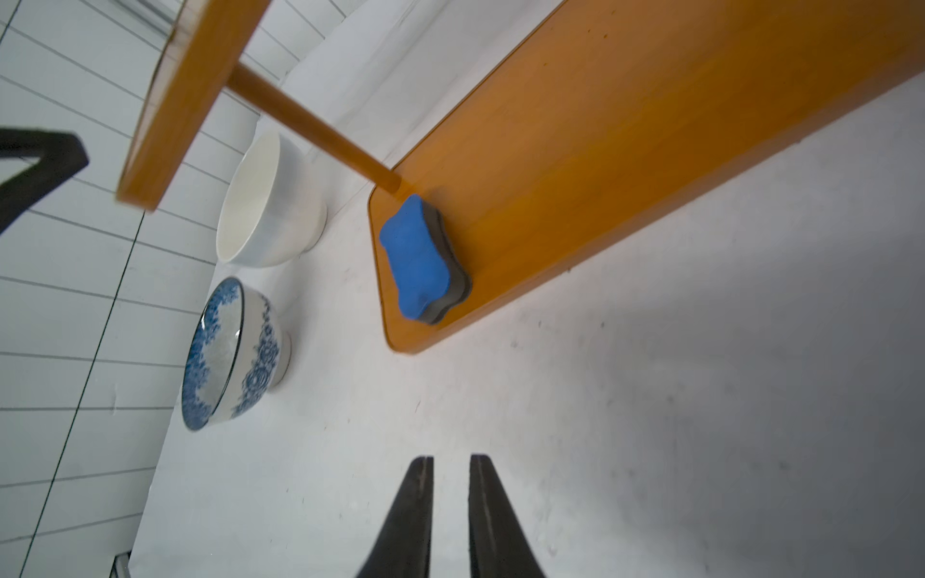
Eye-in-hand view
What 3D move, in the hand's own frame, puts the fingertips on the blue eraser? Reply in plain English. To get to the blue eraser: 0.4 inches to the left, 0.6 inches up and 3.6 inches forward.
What's the sideways correction so the jaws line up with the white bowl at (274,211)? Reply in plain English. Looks like 5.6 inches to the left.
How far is the patterned bowl at (242,348) from my fingertips? Reply in plain English. 8.4 inches from the fingertips.
Given the gripper's current pointing direction, how far ahead of the fingertips is the white bowl at (274,211)? Reply in plain English. Still 7.7 inches.
